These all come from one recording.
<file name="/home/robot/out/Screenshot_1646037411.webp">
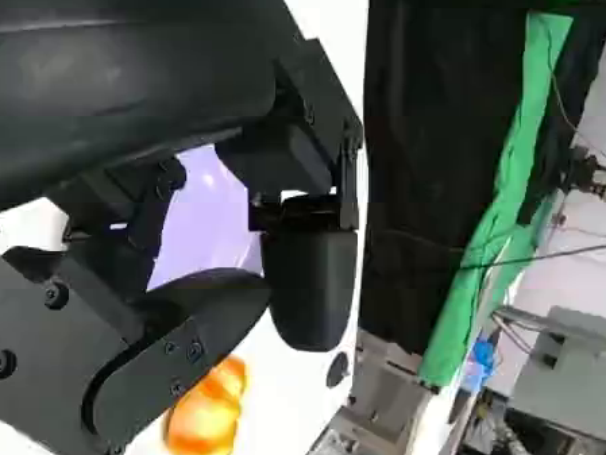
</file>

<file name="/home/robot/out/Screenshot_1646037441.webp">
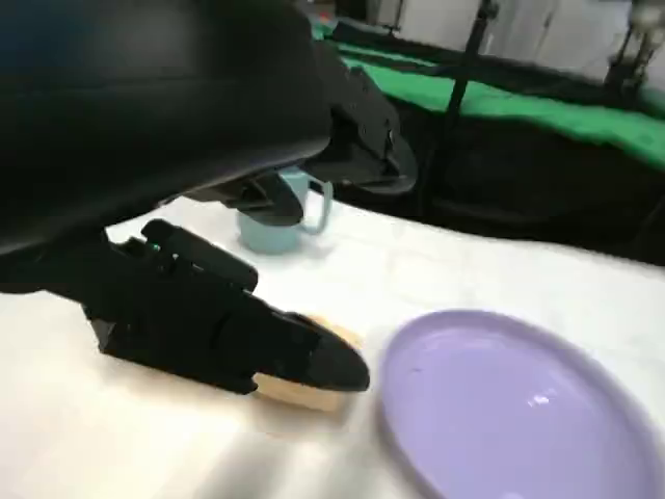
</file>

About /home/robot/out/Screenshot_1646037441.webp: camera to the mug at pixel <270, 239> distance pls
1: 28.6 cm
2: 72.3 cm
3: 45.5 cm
3
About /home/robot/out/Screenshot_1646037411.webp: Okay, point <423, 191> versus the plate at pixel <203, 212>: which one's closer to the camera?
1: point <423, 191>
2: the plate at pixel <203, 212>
2
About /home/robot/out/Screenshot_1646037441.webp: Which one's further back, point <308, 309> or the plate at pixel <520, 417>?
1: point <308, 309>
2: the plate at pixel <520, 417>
1
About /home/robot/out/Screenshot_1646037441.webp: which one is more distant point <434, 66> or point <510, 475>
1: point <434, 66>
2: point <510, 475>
1
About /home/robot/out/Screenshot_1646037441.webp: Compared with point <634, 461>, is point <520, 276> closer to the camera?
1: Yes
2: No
2
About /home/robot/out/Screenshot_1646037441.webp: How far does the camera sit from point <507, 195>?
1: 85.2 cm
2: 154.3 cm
1
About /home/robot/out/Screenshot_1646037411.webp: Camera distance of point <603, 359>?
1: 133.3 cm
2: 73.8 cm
1
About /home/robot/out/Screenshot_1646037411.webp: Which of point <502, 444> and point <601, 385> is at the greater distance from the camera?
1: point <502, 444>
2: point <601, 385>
1
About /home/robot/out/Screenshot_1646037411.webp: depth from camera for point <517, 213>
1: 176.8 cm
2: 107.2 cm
2
